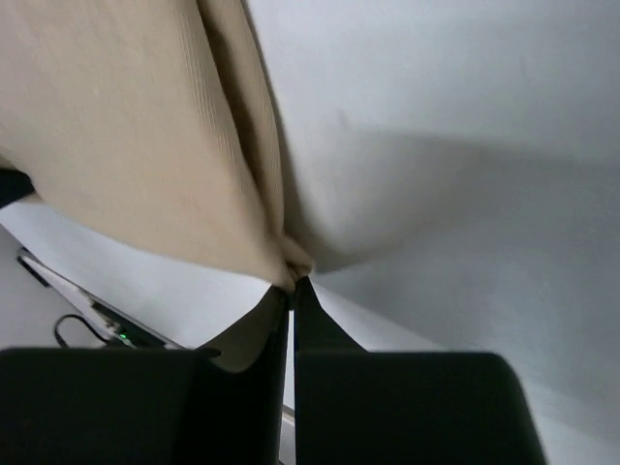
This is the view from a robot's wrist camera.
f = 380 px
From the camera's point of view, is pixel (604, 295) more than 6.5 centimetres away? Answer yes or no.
yes
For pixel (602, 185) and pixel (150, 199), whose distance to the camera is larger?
pixel (150, 199)
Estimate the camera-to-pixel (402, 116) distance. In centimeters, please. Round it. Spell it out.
eight centimetres
